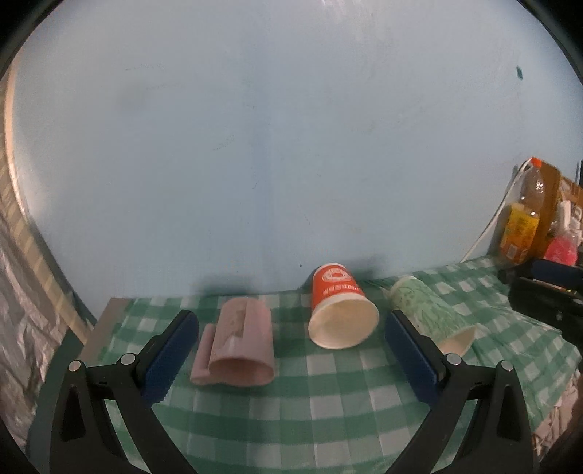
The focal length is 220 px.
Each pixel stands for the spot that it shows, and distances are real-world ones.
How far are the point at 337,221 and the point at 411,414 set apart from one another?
0.281m

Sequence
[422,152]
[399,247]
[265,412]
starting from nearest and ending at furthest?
[265,412], [422,152], [399,247]

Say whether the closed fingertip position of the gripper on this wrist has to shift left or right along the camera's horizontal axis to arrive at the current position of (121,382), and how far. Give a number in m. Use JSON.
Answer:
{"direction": "left", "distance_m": 0.056}

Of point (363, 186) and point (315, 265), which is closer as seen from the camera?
point (363, 186)

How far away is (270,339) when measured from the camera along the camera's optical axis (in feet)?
0.802

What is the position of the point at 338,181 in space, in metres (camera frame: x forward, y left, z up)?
(0.290, -0.066, 0.086)

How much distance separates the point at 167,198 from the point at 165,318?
19.8 cm

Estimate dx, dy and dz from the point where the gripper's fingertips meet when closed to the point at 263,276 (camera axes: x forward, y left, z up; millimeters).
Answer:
(231, 43, -17)

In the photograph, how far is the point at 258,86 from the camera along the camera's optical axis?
21.7 cm

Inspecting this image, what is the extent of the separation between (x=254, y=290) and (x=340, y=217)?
18.6 cm

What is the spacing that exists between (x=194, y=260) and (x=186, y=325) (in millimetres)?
261

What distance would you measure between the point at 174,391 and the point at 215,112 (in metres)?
0.353

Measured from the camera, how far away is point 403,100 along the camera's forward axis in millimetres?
230

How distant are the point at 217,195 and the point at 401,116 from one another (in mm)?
277

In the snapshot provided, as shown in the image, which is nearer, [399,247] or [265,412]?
[265,412]

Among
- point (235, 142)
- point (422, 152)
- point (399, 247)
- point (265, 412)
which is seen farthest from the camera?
point (399, 247)

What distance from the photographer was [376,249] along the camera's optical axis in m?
0.355

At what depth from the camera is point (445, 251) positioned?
1.230 ft

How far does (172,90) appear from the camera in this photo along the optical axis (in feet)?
0.663

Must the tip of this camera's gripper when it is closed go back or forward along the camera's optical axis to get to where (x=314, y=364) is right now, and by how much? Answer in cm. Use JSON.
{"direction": "forward", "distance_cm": 12.3}

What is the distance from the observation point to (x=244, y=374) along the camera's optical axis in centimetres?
23.9

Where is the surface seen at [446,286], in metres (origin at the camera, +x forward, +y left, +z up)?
(0.340, -0.294, -0.076)

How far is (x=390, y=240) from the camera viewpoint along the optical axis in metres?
0.347

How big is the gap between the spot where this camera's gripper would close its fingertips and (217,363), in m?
0.164

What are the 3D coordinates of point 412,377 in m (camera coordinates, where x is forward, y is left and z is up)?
(0.070, -0.050, -0.054)

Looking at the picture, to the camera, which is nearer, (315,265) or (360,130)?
(360,130)

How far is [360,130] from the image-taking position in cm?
25.4
